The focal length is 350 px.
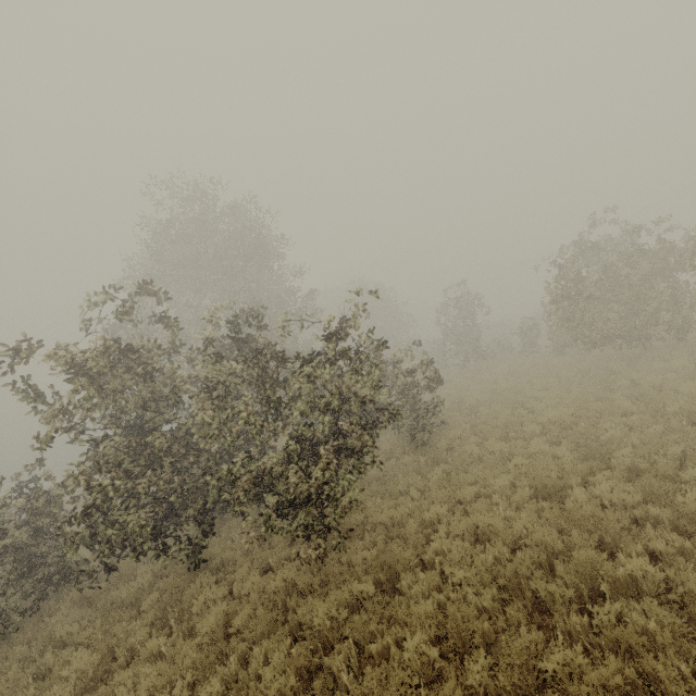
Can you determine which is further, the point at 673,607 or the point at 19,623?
the point at 19,623

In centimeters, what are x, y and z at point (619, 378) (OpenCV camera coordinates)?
(1055, 121, 1353)

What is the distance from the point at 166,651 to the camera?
660 cm

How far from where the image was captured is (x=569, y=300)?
16969mm

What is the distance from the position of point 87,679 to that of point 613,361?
67.5 feet

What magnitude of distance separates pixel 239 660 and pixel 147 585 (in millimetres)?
4311

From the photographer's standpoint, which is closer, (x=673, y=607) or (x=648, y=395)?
(x=673, y=607)

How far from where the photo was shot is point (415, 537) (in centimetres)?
740

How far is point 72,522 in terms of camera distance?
748cm

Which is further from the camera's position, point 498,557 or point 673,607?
point 498,557

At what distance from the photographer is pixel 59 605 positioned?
9.24m

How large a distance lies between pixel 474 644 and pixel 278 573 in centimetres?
387

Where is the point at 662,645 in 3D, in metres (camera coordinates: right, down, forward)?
(3.50, 3.31, 3.87)

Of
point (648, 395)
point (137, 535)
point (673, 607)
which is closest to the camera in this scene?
point (673, 607)

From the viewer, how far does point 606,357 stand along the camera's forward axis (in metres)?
19.5

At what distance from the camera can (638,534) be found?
5.80m

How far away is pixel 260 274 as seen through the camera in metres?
24.2

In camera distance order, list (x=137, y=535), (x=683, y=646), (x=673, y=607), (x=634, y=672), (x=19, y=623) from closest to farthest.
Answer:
(x=634, y=672), (x=683, y=646), (x=673, y=607), (x=137, y=535), (x=19, y=623)

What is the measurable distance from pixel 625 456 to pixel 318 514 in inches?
287

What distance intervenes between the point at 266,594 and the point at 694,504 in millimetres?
7672

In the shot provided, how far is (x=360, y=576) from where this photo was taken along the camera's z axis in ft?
22.1

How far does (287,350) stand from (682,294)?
67.8 feet

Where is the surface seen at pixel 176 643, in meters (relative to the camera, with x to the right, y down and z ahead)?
(-3.16, 5.45, 6.42)
